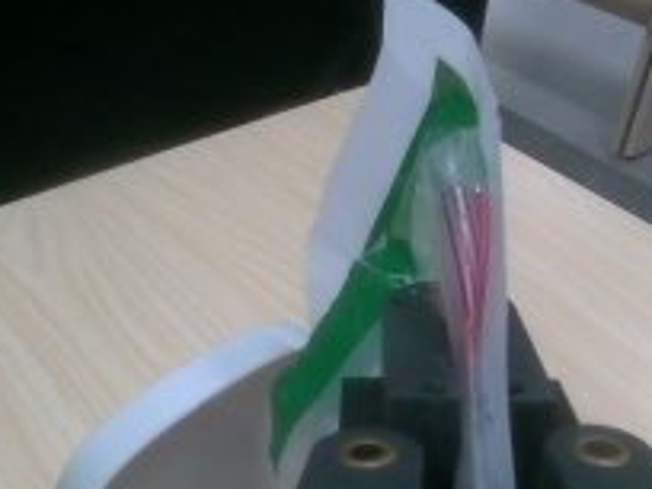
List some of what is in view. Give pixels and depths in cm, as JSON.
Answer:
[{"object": "plastic bag", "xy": [468, 228], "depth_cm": 9.3}]

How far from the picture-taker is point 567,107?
2.06 metres

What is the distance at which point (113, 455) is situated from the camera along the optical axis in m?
0.13

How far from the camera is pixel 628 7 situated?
168.7cm

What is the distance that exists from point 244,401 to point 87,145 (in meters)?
0.71

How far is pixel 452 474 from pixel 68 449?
30.4 centimetres

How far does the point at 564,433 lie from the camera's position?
70 millimetres

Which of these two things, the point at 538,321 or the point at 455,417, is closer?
the point at 455,417

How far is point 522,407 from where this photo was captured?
0.260 feet

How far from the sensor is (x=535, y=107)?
2.06 metres

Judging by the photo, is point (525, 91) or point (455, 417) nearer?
point (455, 417)

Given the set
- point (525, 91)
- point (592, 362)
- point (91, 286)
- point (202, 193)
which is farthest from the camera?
point (525, 91)

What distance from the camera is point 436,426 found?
0.08 meters

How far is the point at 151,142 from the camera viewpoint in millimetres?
850

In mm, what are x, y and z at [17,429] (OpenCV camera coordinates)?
(-152, 92, 349)

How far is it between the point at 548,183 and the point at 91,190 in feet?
1.11

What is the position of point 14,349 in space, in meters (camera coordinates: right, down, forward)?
(-0.170, 0.058, 0.390)

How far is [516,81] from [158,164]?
187.0 centimetres
